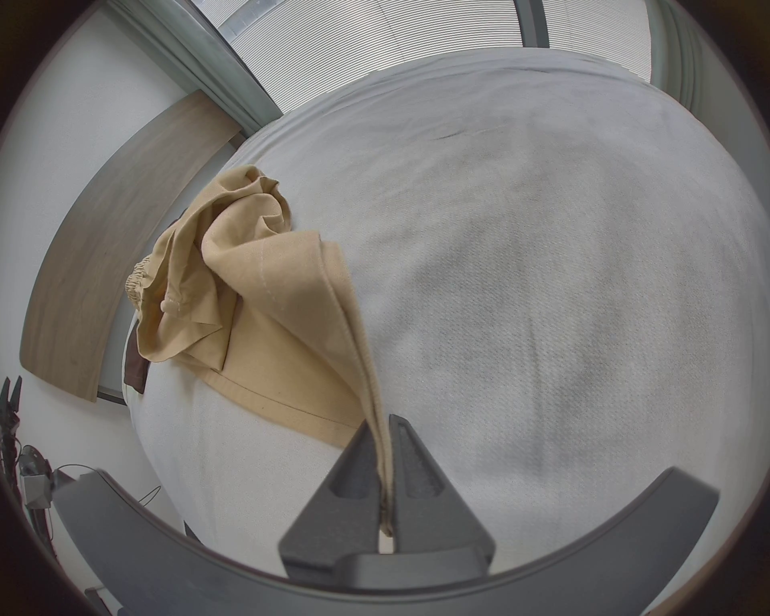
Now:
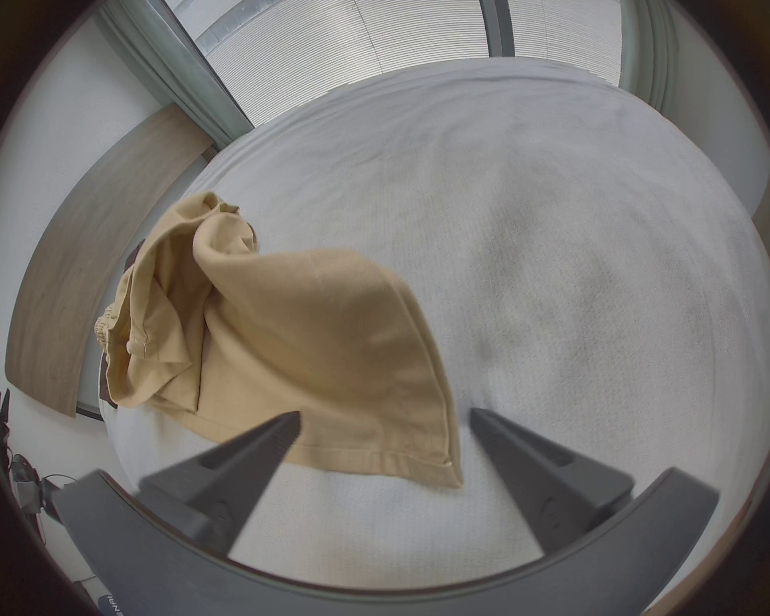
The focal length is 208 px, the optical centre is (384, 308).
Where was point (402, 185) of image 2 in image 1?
[503, 163]
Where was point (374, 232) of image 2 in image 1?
[489, 206]
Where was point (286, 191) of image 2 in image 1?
[356, 163]
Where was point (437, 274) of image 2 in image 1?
[569, 255]
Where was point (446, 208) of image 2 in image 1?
[559, 191]
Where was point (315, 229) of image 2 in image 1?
[410, 199]
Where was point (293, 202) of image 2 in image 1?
[369, 172]
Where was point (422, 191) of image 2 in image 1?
[528, 171]
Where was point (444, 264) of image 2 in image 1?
[573, 245]
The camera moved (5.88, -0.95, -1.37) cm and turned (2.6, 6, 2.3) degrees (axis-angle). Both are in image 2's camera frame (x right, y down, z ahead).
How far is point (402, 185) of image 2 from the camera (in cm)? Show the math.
Same point in image 1: (503, 163)
Lens distortion: too large to triangulate
Estimated depth ≈ 15.2 cm
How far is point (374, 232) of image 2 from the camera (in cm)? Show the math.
Same point in image 1: (489, 206)
Lens distortion: too large to triangulate
Estimated depth ≈ 13.9 cm
